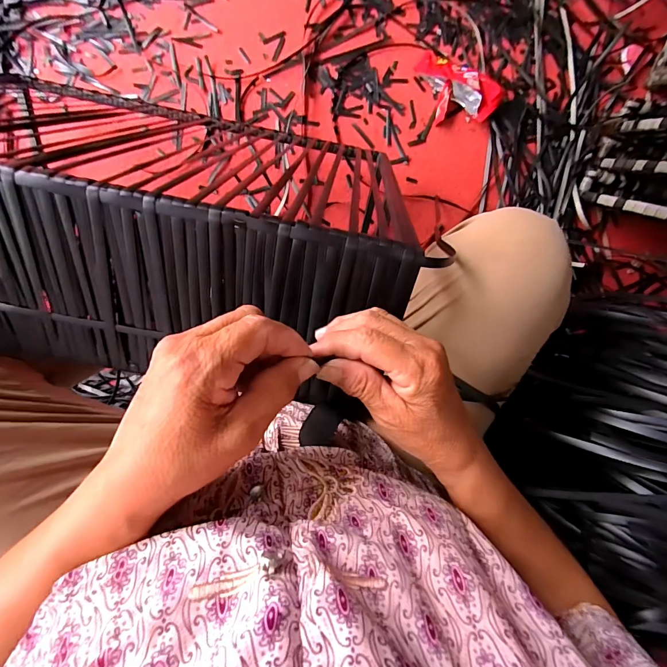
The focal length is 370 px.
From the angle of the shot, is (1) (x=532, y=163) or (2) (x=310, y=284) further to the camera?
(1) (x=532, y=163)

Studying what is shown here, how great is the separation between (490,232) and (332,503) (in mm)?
290

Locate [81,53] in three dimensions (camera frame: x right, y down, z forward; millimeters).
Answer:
(-530, -589, 774)

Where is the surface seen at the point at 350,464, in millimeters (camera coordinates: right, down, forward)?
(13, 101, 285)

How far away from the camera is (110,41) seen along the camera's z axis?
777 millimetres

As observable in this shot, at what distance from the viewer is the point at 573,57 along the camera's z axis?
0.810 metres

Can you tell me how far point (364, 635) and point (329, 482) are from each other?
10.7 centimetres

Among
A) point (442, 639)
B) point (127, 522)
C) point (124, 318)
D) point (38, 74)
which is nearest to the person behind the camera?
point (442, 639)

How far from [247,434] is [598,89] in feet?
3.486

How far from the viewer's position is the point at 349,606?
0.551ft

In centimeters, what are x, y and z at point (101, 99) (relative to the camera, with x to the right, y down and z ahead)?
(-41.5, -42.0, 65.9)

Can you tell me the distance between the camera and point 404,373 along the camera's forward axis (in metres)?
0.231

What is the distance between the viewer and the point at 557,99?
0.812 meters

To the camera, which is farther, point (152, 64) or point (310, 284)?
point (152, 64)

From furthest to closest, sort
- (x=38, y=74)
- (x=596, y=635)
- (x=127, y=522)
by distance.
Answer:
1. (x=38, y=74)
2. (x=596, y=635)
3. (x=127, y=522)

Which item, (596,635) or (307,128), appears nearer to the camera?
(596,635)

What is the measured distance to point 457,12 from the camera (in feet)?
2.625

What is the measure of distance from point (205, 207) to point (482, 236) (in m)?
0.262

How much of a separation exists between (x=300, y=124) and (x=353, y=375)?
2.408ft

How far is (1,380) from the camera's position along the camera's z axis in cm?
38.7

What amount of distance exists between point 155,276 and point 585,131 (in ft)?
3.117

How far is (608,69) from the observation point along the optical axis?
831mm

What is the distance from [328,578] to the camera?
179mm
